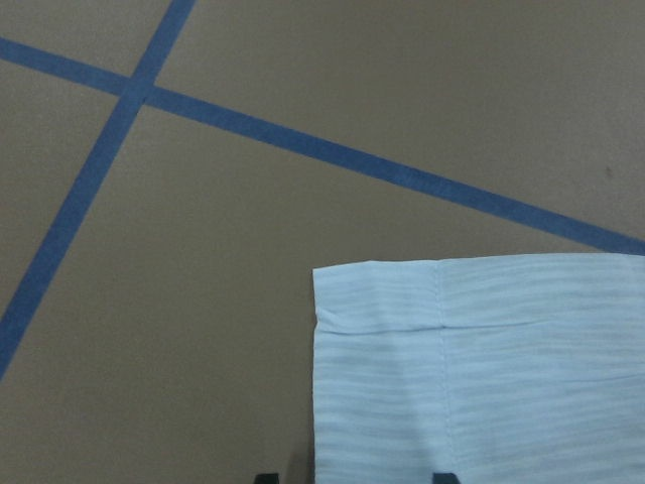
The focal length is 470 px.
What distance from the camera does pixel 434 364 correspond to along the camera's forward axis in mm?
171

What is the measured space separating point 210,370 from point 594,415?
0.139 m

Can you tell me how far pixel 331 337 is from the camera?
171 millimetres

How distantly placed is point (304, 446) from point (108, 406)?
0.068 metres

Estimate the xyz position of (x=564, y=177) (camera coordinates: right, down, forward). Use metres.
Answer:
(0.103, -0.029, 0.200)

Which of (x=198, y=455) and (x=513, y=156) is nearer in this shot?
(x=198, y=455)

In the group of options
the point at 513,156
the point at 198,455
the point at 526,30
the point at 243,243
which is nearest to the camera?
the point at 198,455

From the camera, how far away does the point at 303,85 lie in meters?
0.205

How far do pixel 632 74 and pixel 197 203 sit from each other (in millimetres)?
209

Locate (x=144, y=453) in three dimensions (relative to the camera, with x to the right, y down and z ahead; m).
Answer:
(-0.059, 0.069, 0.155)

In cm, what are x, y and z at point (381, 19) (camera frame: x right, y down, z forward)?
(2.7, -10.5, 21.9)

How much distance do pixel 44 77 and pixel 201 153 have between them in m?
0.075

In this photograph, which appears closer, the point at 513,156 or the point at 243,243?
the point at 243,243

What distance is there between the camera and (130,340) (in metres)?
0.166

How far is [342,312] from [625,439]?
0.111 meters

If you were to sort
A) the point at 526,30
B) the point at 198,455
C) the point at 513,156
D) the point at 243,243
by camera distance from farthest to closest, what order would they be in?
the point at 526,30, the point at 513,156, the point at 243,243, the point at 198,455

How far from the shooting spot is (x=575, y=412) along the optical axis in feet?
0.555

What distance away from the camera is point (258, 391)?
164mm

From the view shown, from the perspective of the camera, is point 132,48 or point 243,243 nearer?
point 243,243

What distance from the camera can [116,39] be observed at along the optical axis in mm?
204

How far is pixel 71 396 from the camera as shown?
0.159 metres

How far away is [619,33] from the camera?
0.747 feet

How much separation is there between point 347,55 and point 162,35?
8.2cm
